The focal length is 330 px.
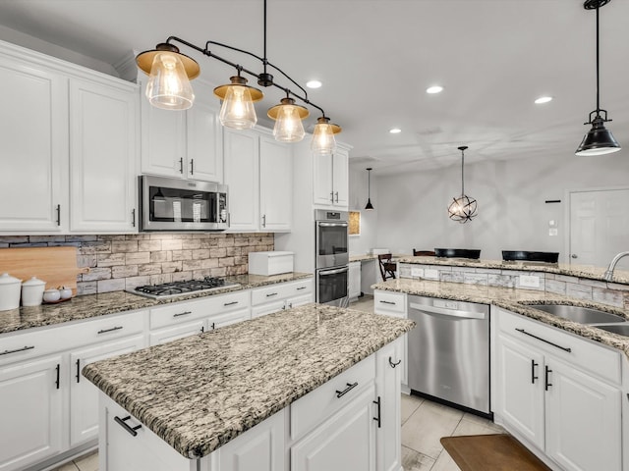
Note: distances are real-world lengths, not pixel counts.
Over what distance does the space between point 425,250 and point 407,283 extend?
457 centimetres

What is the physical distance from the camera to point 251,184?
3502 mm

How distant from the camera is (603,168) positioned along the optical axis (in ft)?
18.1

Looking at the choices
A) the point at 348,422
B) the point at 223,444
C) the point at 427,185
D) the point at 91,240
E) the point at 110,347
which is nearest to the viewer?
the point at 223,444

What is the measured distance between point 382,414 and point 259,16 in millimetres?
2354

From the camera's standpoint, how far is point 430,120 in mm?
4066

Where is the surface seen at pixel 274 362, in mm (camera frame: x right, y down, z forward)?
(-146, 467, 1227)

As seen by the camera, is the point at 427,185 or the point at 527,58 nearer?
the point at 527,58

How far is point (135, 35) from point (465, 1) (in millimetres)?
2132

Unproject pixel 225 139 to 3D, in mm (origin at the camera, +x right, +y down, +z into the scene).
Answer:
(-855, -921, 3211)

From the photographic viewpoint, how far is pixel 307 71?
280 centimetres

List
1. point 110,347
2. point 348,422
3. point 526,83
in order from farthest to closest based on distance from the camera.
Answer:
point 526,83 > point 110,347 > point 348,422

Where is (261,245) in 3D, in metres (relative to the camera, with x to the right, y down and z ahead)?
(-0.64, 0.12, 4.04)

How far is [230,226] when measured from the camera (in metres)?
3.31

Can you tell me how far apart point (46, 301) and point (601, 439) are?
324 centimetres

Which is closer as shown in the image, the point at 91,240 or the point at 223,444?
the point at 223,444

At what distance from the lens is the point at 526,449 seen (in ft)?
6.96

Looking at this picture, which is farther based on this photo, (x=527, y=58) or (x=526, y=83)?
(x=526, y=83)

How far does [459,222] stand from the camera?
6887mm

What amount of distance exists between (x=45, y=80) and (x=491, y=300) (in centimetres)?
329

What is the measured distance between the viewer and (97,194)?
2.36 meters

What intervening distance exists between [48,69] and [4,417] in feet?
6.76

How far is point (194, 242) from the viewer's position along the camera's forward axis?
332 centimetres
